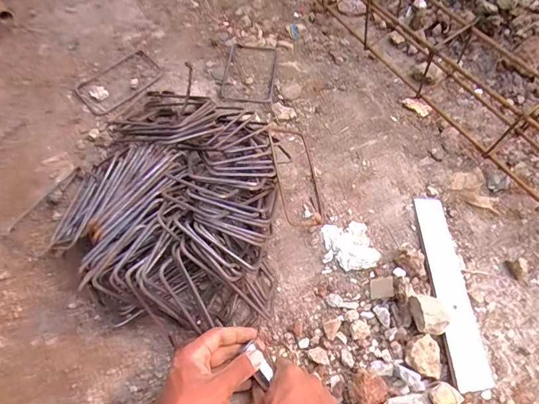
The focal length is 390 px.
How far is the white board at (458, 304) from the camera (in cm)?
54.5
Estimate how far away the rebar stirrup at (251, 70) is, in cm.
73.5
